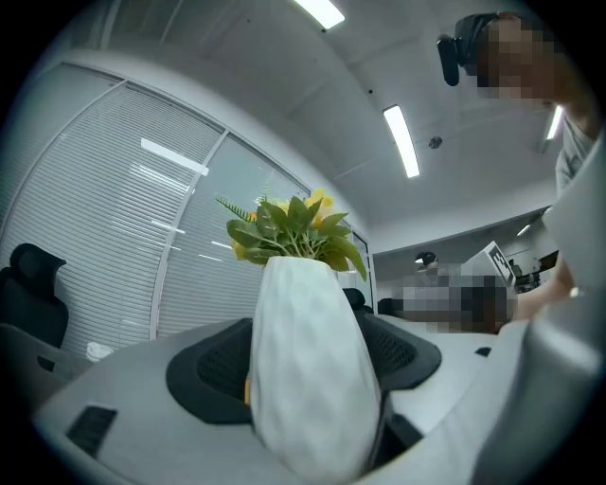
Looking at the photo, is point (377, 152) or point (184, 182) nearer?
point (184, 182)

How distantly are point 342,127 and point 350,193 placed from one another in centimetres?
123.5

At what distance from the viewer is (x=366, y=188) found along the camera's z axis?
2.841m

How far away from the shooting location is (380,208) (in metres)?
3.085

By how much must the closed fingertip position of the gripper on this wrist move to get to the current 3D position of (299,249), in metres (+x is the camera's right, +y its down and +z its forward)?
(-0.012, -0.050, 0.004)

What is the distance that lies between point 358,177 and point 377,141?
791mm

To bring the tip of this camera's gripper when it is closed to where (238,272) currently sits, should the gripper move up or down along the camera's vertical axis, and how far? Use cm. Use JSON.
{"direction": "down", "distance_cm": 11.2}

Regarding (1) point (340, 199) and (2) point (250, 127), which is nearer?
(2) point (250, 127)

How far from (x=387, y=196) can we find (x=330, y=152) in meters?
1.752

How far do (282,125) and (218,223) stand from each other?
1608 millimetres

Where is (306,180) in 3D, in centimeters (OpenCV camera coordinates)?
(2.1, -76.3, 160.5)

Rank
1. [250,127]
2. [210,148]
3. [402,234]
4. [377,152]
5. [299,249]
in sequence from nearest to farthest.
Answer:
[299,249] → [210,148] → [250,127] → [377,152] → [402,234]

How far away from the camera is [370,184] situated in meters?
2.743

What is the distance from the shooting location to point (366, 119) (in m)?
1.662

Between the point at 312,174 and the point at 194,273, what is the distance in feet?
5.561

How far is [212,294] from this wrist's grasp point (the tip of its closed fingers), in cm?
77.2

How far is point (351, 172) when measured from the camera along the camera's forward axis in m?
2.533

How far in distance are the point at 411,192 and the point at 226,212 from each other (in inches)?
139.91

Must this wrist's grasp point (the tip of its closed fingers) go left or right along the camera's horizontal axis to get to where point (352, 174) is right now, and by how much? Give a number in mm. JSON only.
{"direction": "right", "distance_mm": 940}

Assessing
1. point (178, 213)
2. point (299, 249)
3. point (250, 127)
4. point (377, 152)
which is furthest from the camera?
point (377, 152)

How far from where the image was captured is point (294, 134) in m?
1.654

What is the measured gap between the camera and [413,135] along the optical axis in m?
1.551

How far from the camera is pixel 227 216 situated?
2.714ft

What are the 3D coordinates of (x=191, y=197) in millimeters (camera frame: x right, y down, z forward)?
(-646, -272, 673)

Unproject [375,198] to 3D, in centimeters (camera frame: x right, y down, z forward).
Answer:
(168.7, -110.6, 311.2)

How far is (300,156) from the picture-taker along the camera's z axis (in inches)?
64.44

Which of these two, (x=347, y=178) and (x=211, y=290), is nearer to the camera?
(x=211, y=290)
